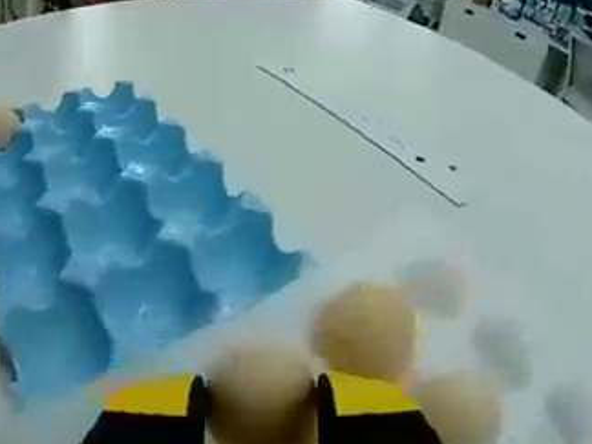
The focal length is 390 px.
Could you estimate how far pixel (454, 433) is from the camera?
a: 4.6 inches b: 2.2 inches c: 0.5 inches d: 1.1 inches
=> a
Could you estimate how far pixel (457, 205) is from the camera?
a: 21.4 inches b: 11.4 inches
=> b
Could you estimate how far pixel (196, 181) is from the camera?
a: 12.4 inches b: 8.6 inches
=> b
Could you estimate how far pixel (501, 74) is from the camera?
a: 17.4 inches b: 11.3 inches c: 26.7 inches d: 7.4 inches
=> c
Could you estimate how far pixel (161, 326) is from the camera?
a: 19.6 inches b: 13.1 inches c: 5.8 inches d: 8.7 inches
=> c
Could you estimate how far pixel (534, 327) is from the camera?
a: 2.7 inches b: 10.9 inches c: 4.3 inches d: 6.8 inches
=> d
Checking: how far is pixel (492, 79) from my camera right now?
a: 53.1 inches b: 24.2 inches
=> b
